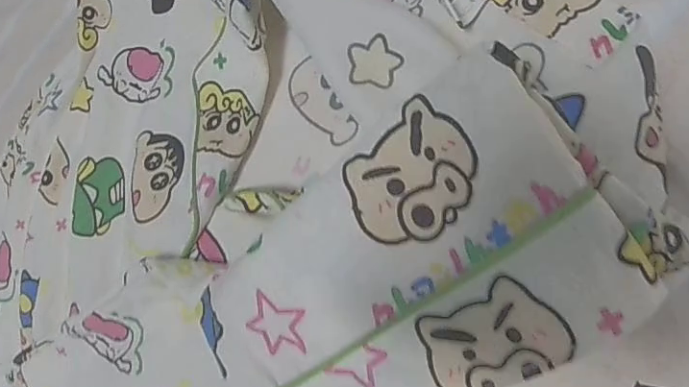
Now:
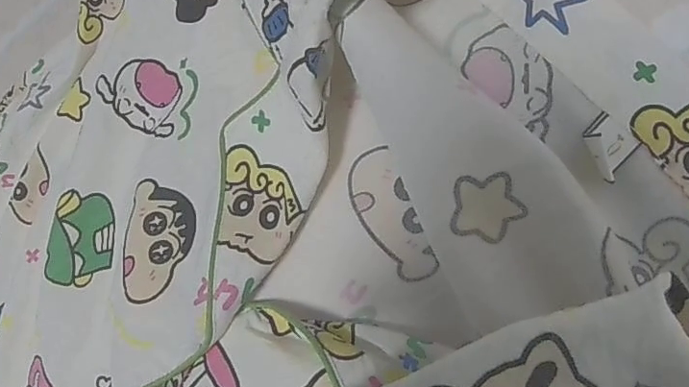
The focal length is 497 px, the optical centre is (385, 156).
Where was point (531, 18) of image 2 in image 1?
out of view
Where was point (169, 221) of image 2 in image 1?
[164, 157]
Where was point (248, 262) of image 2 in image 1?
[220, 158]
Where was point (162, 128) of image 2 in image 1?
[152, 93]
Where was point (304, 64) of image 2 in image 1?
[236, 0]
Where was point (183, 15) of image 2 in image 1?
[157, 9]
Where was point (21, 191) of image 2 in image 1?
[47, 178]
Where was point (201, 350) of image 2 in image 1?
[194, 238]
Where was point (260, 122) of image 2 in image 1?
[220, 61]
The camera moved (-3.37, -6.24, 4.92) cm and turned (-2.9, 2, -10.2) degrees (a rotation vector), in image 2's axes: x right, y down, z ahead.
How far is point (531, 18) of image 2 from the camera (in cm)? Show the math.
Same point in image 1: out of view, so can't triangulate
Depth ≈ 16.7 cm
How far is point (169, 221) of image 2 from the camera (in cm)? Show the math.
Same point in image 1: (164, 157)
Lens distortion: too large to triangulate
Depth ≈ 20.3 cm
